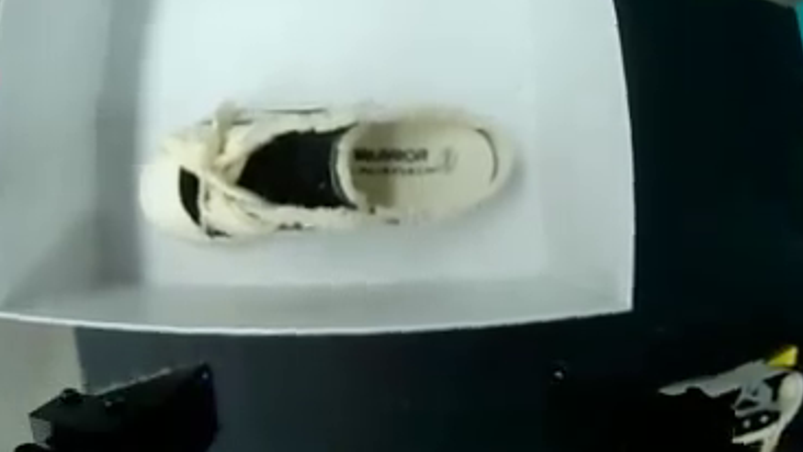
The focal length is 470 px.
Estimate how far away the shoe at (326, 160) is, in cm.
26.5
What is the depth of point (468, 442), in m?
0.352
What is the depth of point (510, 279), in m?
0.334
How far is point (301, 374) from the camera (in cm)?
35.0
